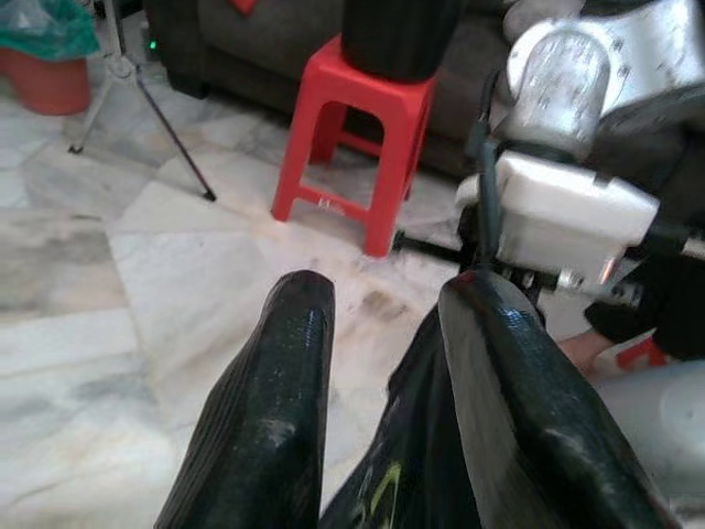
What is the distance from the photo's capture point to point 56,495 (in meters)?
0.703

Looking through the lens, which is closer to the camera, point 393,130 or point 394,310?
point 393,130

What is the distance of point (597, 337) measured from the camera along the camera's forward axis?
0.960 m

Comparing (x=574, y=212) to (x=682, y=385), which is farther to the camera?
(x=682, y=385)

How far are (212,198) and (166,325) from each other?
0.415 metres

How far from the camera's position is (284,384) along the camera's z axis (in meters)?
0.061

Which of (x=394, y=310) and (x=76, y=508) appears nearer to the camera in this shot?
(x=76, y=508)

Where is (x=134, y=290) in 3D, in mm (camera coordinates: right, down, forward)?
(-483, 59, 972)

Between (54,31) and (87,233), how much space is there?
1.869ft

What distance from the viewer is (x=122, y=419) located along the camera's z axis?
0.799m

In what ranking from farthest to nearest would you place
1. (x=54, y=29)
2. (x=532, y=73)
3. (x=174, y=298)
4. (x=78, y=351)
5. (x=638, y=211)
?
(x=54, y=29)
(x=174, y=298)
(x=78, y=351)
(x=532, y=73)
(x=638, y=211)

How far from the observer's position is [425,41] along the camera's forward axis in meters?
0.903

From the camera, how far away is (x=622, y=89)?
230 millimetres

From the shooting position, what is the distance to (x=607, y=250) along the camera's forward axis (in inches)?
6.09

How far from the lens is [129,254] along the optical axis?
3.385 ft

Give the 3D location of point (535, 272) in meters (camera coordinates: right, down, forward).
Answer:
(0.069, 0.004, 0.169)

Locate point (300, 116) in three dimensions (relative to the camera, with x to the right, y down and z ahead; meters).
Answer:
(-0.128, -0.343, 1.036)

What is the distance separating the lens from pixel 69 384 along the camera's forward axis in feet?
2.682

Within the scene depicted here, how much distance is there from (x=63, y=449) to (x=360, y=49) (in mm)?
933

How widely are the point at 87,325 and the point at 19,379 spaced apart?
14.3 centimetres

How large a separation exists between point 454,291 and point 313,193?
1089 mm

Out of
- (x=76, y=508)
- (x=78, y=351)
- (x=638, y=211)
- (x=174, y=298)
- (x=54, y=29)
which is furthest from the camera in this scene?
(x=54, y=29)

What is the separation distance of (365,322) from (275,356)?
101.0 cm
